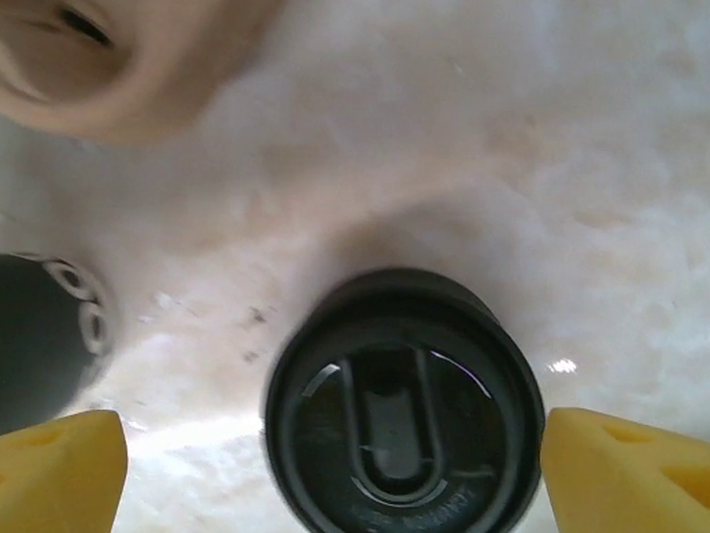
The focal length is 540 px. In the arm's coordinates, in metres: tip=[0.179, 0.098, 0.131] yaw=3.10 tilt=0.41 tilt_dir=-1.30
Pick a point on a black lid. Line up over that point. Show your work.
Black lid: at (405, 407)
Where the gripper would land: (363, 330)
Offset right in the picture ≈ 0.013 m
Offset up in the picture ≈ -0.020 m
Picture right, in the arm's axes = (cos(yaw), sin(yaw)) = (cos(3.10), sin(3.10)) = (-0.999, 0.042)
Picture up, in the arm's axes = (-sin(yaw), cos(yaw)) = (-0.042, -0.999)
Move = offset right * picture right + offset up * picture up = 0.013 * (-0.999, 0.042) + (-0.020) * (-0.042, -0.999) = (-0.012, 0.021) m
New position = tip + move = (0.179, 0.098) + (-0.012, 0.021) = (0.167, 0.119) m
Length of the move = sqrt((-0.012)^2 + 0.021^2) = 0.024 m
Already lined up (within 0.02 m)? 0.024 >= 0.02, so no
